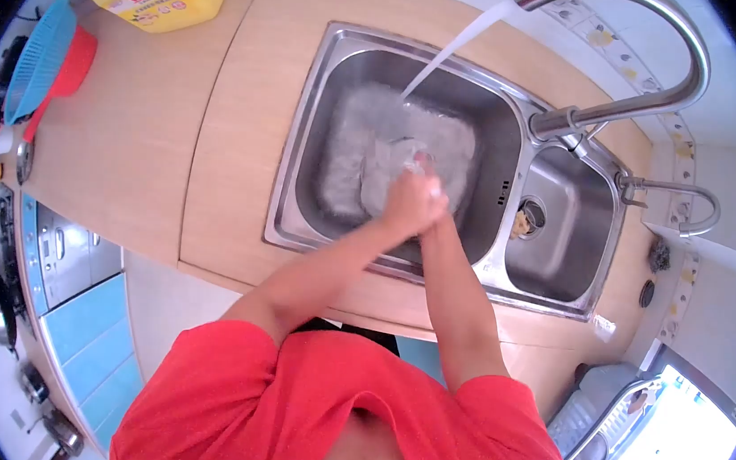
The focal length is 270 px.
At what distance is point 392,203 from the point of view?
15.13 inches

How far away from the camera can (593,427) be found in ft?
1.011

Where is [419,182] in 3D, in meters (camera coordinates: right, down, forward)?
(0.070, -0.065, 0.367)

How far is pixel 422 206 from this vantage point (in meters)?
0.367

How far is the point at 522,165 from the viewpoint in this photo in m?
0.413

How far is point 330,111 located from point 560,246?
0.628 metres

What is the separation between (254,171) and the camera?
0.388 metres

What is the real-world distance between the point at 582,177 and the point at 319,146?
0.643 m

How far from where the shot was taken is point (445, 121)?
533 mm

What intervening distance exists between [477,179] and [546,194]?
0.241 meters

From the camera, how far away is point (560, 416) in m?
0.426

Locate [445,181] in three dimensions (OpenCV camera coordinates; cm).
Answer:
(16.8, -10.6, 56.8)

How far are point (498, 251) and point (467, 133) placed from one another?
26.4 cm

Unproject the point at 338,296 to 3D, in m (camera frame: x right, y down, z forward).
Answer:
(-0.042, 0.092, 0.370)

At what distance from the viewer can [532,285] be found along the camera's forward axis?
1.858 ft

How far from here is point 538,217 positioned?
0.609m

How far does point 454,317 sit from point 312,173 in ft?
1.206
